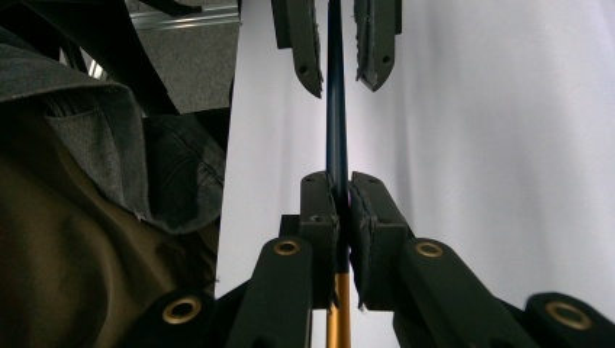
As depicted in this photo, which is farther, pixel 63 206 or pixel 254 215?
pixel 63 206

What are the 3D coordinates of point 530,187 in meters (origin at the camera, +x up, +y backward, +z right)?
(-0.007, -0.180, 0.129)

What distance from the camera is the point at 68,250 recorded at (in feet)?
0.796

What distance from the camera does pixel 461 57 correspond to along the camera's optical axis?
0.214m

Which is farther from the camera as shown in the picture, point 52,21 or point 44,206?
point 52,21

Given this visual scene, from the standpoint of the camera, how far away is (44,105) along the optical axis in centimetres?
25.8

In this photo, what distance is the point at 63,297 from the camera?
236mm

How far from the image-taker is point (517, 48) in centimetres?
21.0

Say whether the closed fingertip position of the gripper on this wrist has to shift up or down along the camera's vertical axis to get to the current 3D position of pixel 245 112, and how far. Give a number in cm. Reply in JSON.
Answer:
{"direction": "up", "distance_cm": 5.4}

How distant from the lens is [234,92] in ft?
0.768

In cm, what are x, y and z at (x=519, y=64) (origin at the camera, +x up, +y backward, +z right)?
(7.3, -20.6, 14.1)

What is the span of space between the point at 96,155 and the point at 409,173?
0.863ft

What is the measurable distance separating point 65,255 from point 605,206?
359mm

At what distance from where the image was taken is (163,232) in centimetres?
28.4

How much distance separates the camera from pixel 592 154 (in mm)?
181

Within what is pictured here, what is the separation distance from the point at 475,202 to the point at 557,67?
108mm

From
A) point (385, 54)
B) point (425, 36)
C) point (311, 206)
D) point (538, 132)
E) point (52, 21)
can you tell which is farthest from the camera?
point (52, 21)

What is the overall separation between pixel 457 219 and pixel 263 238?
0.380 ft

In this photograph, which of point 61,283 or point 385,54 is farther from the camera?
point 61,283

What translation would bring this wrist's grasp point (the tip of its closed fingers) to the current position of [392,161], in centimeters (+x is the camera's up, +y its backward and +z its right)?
(1.7, -8.6, 4.5)

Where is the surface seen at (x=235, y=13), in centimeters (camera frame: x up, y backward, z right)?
(55.9, -108.2, -24.3)

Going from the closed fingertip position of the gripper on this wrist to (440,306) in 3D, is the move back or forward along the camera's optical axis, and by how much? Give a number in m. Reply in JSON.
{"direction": "back", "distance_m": 0.062}

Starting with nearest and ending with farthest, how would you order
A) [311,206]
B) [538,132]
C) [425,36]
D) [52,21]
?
[311,206] → [538,132] → [425,36] → [52,21]

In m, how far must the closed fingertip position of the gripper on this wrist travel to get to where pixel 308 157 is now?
0.099

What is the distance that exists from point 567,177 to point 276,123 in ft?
0.589

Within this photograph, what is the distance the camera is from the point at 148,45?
3.615ft

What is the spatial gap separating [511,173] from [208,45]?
107.3 cm
